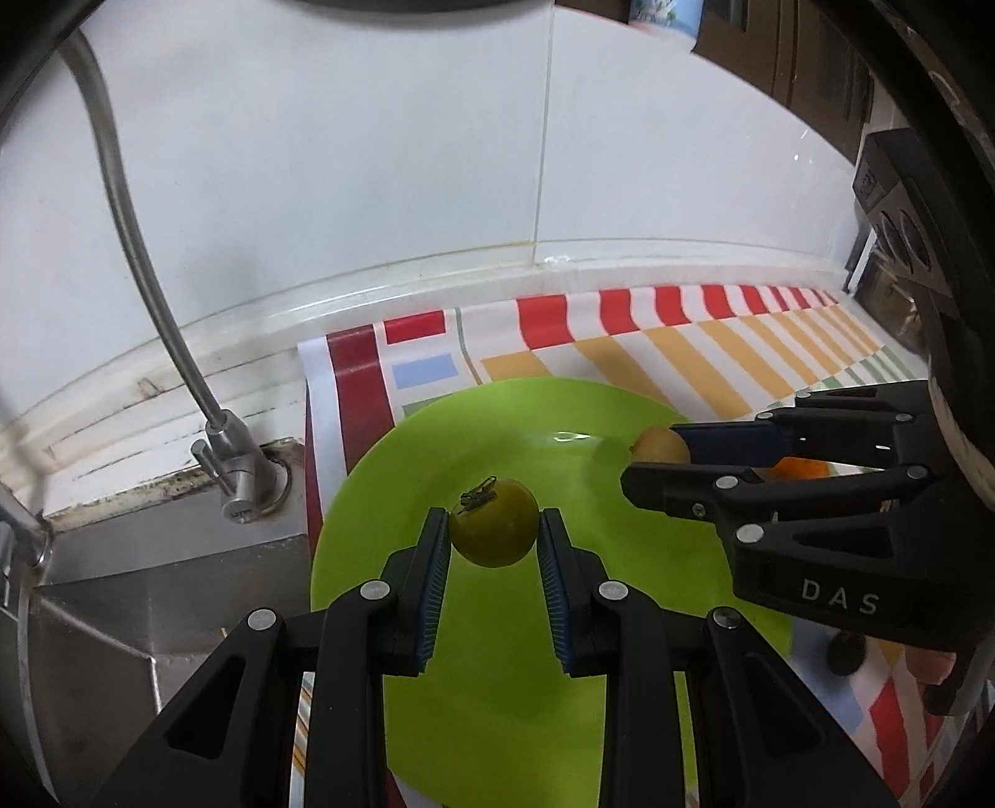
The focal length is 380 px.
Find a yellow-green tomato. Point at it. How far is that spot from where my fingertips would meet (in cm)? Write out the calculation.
Where the fingertips would meet: at (492, 522), depth ≈ 13.1 cm
Yellow-green tomato: at (494, 523), depth ≈ 10.4 cm
Forward = object depth - fingertip depth = 10.4 - 13.1 = -2.7 cm
Right of the fingertips ≈ 0.1 cm
Down from the fingertips ≈ -0.7 cm
Total distance = √(forward² + right² + down²) = √((-2.7)² + 0.1² + (-0.7)²) = 2.8 cm
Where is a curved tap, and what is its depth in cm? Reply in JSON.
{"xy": [236, 472], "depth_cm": 16.0}
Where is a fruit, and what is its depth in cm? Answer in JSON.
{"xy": [658, 444], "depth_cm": 14.0}
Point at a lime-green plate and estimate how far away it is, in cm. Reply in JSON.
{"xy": [558, 714], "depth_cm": 11.5}
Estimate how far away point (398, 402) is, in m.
0.233
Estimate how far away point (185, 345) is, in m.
0.124
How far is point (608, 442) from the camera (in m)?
0.202
